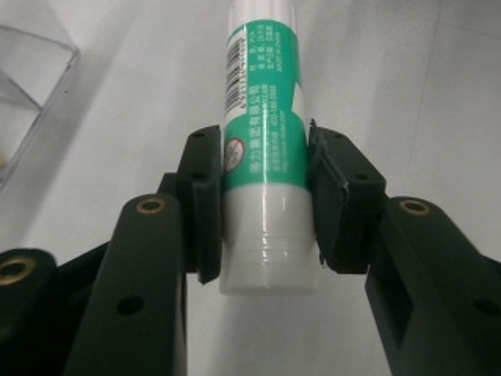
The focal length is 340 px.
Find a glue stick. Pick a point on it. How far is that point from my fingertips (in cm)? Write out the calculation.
Where the fingertips would meet: at (256, 173), depth ≈ 10.8 cm
Glue stick: at (270, 256), depth ≈ 7.5 cm
Ahead = object depth - fingertip depth = 7.5 - 10.8 = -3.3 cm
Right of the fingertips ≈ 0.2 cm
Down from the fingertips ≈ 2.0 cm
Distance = √(ahead² + right² + down²) = √((-3.3)² + 0.2² + 2.0²) = 3.9 cm
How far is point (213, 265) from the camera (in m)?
0.08
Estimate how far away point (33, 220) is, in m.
0.16
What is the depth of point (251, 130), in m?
0.09
